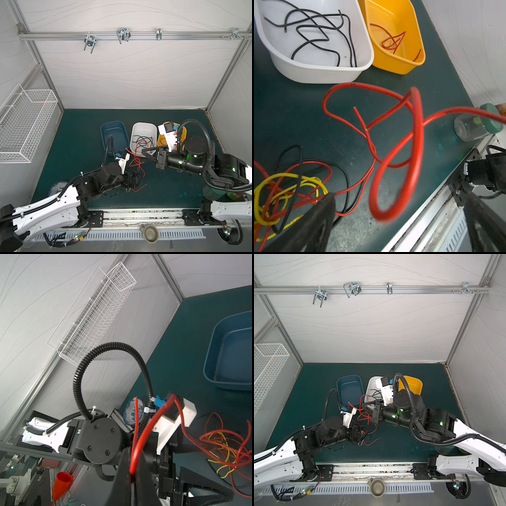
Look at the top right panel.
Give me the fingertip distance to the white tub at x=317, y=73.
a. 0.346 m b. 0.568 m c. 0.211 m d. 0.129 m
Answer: c.
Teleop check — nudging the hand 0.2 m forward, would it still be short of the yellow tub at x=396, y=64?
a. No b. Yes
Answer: b.
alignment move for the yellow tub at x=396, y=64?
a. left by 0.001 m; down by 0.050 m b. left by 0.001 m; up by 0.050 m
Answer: b.
